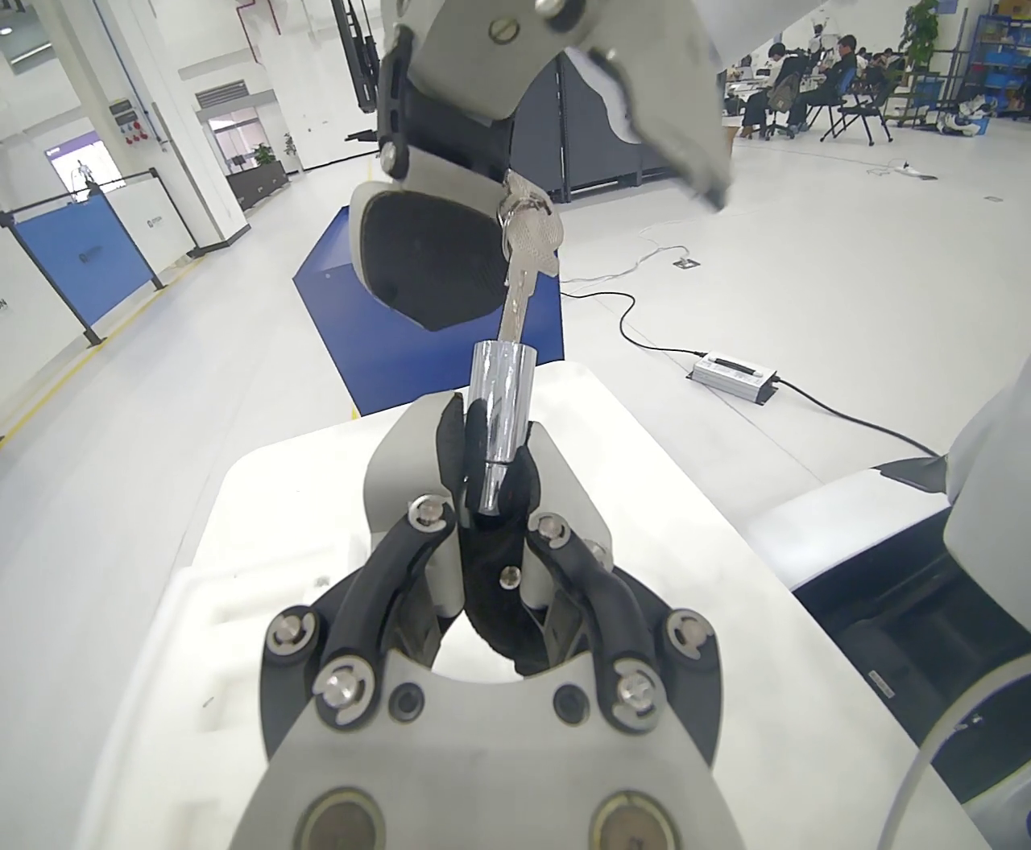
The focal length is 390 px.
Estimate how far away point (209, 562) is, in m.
0.46
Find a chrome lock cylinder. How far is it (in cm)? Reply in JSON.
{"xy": [501, 402], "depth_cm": 11.2}
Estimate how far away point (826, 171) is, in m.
3.33
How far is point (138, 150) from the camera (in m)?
4.22
